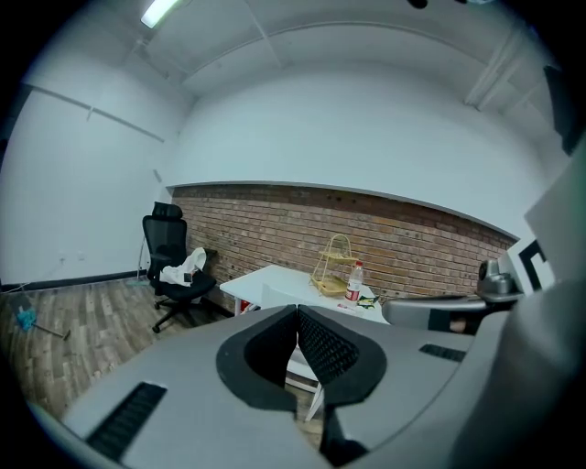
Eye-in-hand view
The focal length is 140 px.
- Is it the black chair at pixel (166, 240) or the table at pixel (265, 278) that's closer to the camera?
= table
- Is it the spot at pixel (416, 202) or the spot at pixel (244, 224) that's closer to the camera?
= spot at pixel (416, 202)
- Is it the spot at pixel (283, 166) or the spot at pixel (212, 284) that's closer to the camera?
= spot at pixel (283, 166)
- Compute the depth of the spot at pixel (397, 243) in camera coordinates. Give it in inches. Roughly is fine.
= 35
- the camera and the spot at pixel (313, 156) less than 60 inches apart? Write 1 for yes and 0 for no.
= 1
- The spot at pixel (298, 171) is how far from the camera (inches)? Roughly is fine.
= 38
